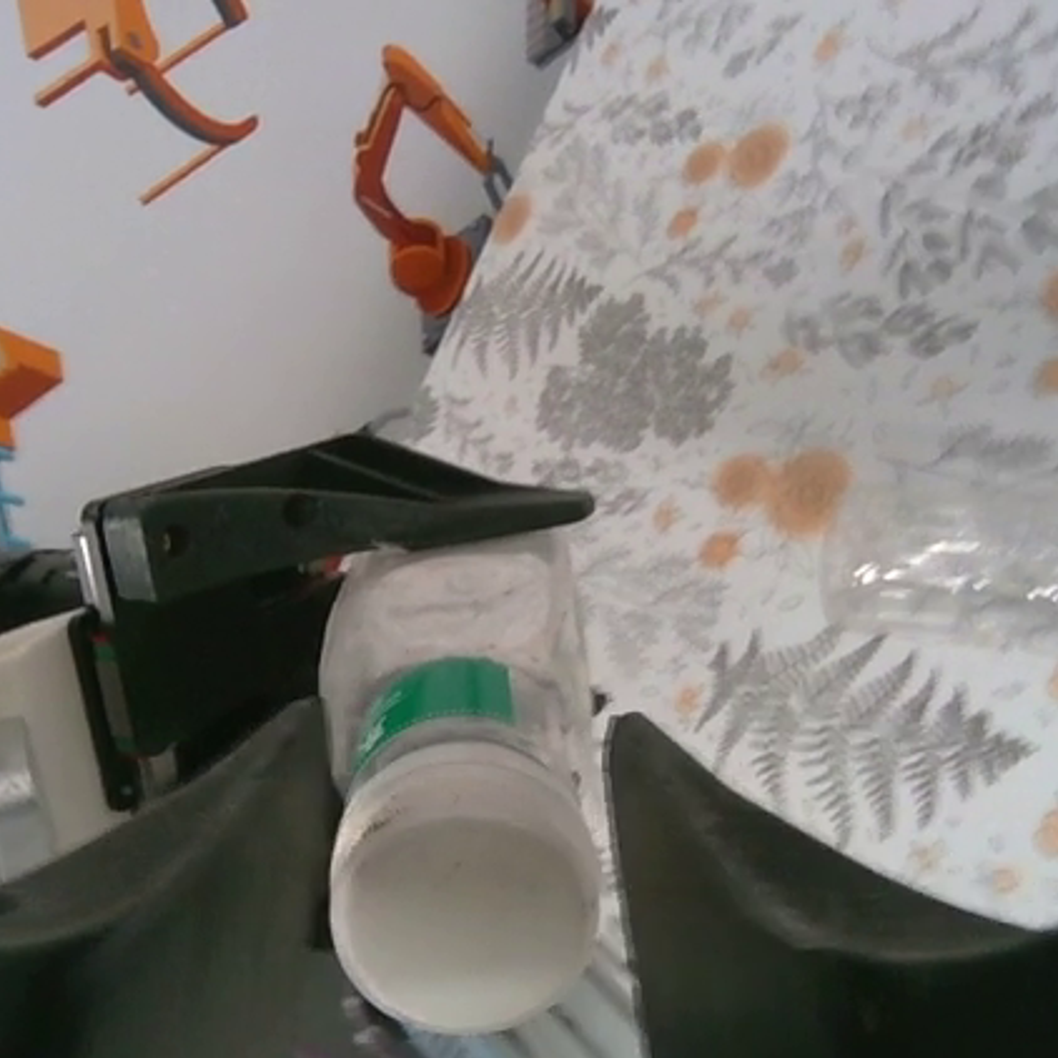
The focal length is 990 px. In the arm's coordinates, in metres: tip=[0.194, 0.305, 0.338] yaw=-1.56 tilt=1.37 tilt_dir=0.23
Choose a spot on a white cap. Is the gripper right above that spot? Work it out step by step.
White cap: at (460, 916)
Going straight down, the gripper lands at: (485, 730)
Offset right in the picture ~ -0.002 m
Offset up in the picture ~ -0.027 m
Picture right, in the arm's axes = (cos(yaw), sin(yaw)) = (cos(-1.56), sin(-1.56)) = (0.011, -1.000)
Picture up, in the arm's axes = (-sin(yaw), cos(yaw)) = (1.000, 0.011)
Move = offset right * picture right + offset up * picture up = -0.002 * (0.011, -1.000) + (-0.027) * (1.000, 0.011) = (-0.027, 0.002) m
Goal = tip + move = (0.194, 0.305) + (-0.027, 0.002) = (0.167, 0.307) m
Length of the move = sqrt((-0.027)**2 + 0.002**2) = 0.027 m
Lined up (within 0.02 m)? 0.027 >= 0.02, so no
